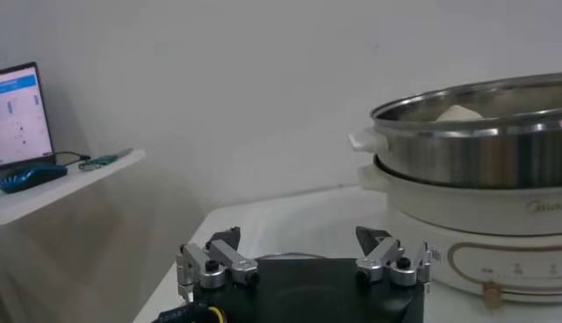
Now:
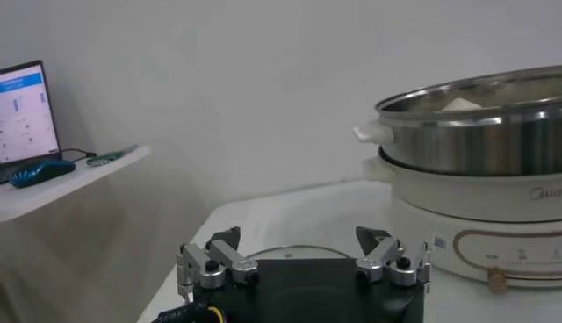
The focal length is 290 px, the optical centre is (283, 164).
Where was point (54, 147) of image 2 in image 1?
[48, 149]
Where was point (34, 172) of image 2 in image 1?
[24, 177]
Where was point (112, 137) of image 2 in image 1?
[108, 139]
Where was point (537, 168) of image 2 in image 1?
[535, 182]
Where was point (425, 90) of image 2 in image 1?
[422, 96]
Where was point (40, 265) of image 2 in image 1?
[35, 267]
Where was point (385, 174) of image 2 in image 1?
[380, 183]
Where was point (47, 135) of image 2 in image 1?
[41, 138]
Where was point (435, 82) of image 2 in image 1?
[431, 88]
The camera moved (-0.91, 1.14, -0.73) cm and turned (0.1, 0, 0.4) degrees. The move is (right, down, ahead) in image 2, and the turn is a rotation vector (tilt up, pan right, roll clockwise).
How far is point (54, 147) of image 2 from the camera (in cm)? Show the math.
In image 1: (48, 149)
Lens distortion: small
With the camera's turn undone = (48, 149) rotated by (-0.1, 0, -0.4) degrees = (48, 151)
Parallax in x = 48 - 54 = -6 px, too small to triangulate
Depth: about 71.0 cm
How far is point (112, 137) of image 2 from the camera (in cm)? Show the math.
In image 1: (108, 139)
Lens distortion: small
With the camera's turn undone = (108, 139) rotated by (-0.1, 0, -0.4) degrees = (108, 141)
Parallax in x = 108 - 112 = -4 px, too small to triangulate
Depth: about 78.5 cm
